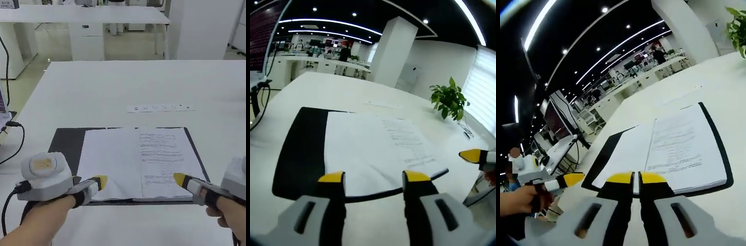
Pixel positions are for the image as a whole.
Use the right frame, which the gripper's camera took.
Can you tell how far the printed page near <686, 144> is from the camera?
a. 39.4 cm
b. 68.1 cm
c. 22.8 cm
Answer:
c. 22.8 cm
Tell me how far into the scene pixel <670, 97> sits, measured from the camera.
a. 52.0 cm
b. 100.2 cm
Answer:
a. 52.0 cm
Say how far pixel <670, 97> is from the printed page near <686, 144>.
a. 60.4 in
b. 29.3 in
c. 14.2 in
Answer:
c. 14.2 in
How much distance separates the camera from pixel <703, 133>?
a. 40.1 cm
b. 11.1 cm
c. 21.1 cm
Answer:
c. 21.1 cm
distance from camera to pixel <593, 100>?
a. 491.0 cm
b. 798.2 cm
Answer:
a. 491.0 cm
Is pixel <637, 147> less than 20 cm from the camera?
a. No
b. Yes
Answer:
a. No
